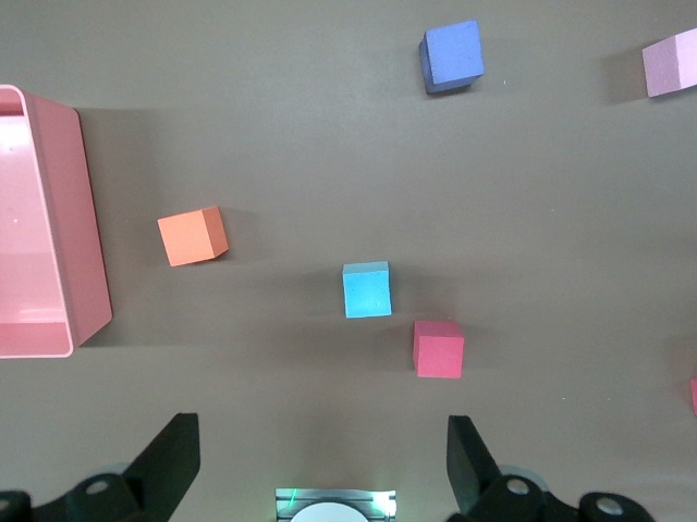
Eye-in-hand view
Q: In the wrist-mounted camera's frame, is an up or a down shift needed to point at the block at (x=194, y=238)?
A: Up.
Q: how far in front of the tool tip is the block at (x=194, y=238), along the approach
Roughly is fine.
A: 369 mm.
Q: Q: lateral offset of the block at (x=194, y=238) from the end effector's fingertips. Roughly is fine.
A: 187 mm to the left.
